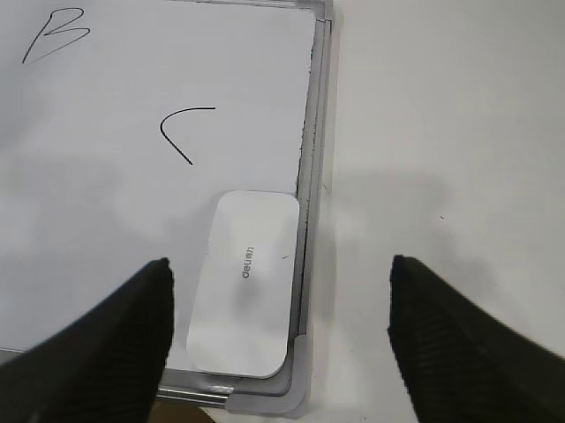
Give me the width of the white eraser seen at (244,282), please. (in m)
0.059 metres
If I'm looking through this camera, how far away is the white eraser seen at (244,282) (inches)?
10.9 inches
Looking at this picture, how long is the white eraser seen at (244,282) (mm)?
127 millimetres
